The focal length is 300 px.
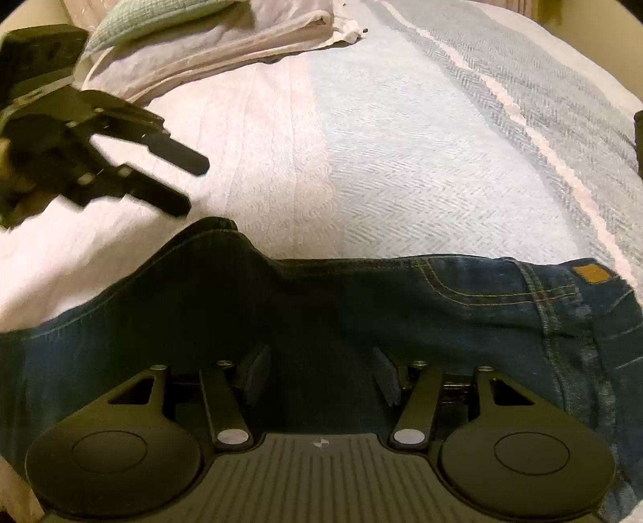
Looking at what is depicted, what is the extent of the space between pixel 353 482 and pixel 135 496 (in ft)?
0.135

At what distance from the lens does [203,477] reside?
4.6 cm

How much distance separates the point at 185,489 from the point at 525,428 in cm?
7.5

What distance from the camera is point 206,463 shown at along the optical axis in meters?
0.051

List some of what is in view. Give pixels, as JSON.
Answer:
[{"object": "bed", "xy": [361, 160]}, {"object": "pants", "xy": [361, 305]}]

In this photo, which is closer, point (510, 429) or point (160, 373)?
point (510, 429)

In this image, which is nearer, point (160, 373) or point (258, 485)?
point (258, 485)

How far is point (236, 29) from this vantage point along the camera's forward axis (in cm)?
38.6

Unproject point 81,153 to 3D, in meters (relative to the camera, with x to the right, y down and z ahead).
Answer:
(-0.150, -0.081, 0.130)

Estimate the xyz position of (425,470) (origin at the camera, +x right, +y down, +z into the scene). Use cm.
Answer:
(2.0, 3.7, 4.9)

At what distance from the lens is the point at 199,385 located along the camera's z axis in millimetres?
80

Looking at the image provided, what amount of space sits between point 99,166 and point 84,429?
162 millimetres

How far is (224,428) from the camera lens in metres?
0.061

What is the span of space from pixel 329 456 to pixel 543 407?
0.193 feet

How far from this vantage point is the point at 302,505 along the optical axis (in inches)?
1.64

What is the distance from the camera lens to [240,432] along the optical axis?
0.198 feet

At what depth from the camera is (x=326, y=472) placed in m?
0.050
